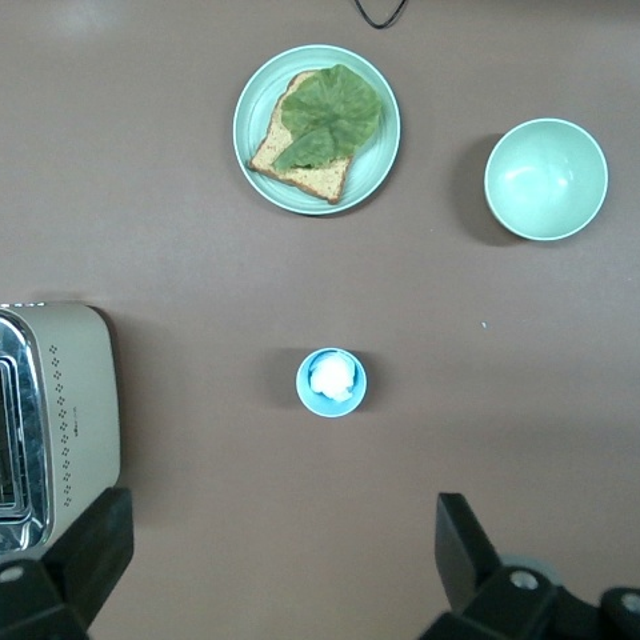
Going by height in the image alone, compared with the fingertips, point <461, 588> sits lower.
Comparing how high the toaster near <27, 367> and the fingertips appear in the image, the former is higher.
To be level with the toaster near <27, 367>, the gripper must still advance 0.33 m.
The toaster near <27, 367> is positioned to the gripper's left.
